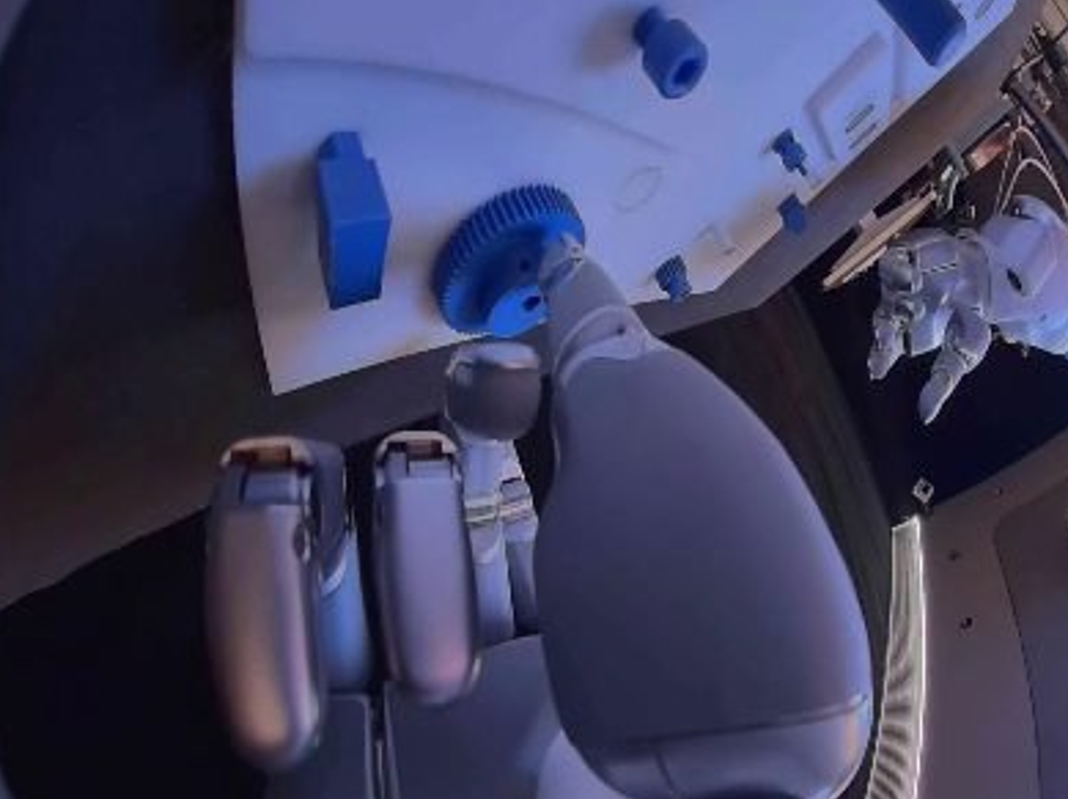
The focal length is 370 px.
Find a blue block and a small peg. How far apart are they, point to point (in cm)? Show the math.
Blue block: at (350, 215), depth ≈ 5.8 cm
Small peg: at (668, 50), depth ≈ 6.0 cm
Gap in the image plane ≈ 6.8 cm
Depth gap = 6.0 - 5.8 = 0.2 cm
Distance = sqrt(gap in the image plane^2 + depth gap^2) = sqrt(6.8^2 + 0.2^2) = 6.8 cm
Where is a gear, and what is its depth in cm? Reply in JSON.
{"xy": [503, 253], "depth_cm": 11.7}
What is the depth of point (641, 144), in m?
0.12
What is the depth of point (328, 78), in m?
0.05
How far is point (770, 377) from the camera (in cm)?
139.6
